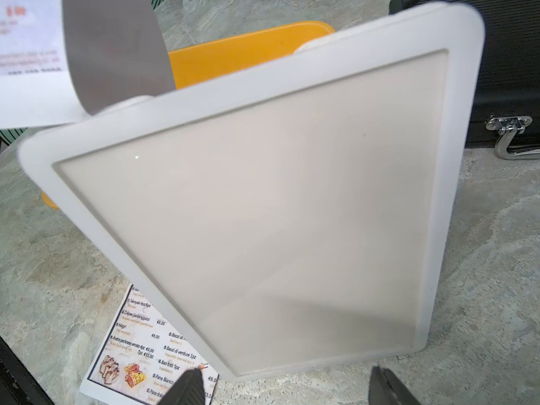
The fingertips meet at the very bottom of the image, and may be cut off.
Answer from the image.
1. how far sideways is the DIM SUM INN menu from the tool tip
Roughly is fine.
About 13 cm to the left.
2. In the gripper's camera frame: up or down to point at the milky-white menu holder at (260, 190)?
That's a move up.
